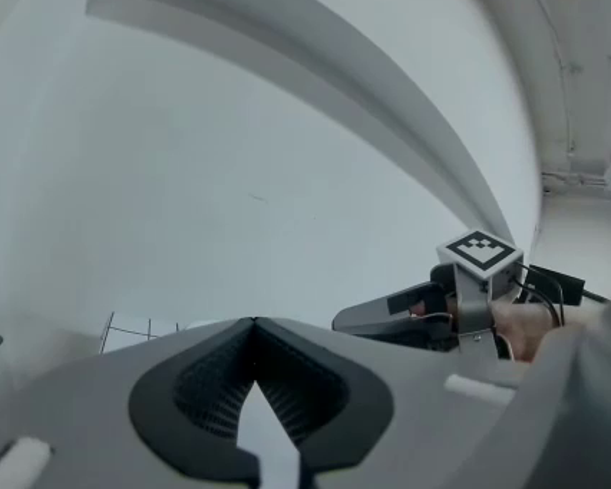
[request] Please give distance of point x=385, y=221 from point x=344, y=237.
[1] 183 mm [2] 371 mm
[reply] 1
[request] Please give distance of point x=233, y=293 from point x=429, y=188.
[1] 852 mm [2] 515 mm
[reply] 1
[request] Please give distance of point x=309, y=298 from point x=370, y=313.
[1] 234 mm [2] 466 mm
[reply] 2
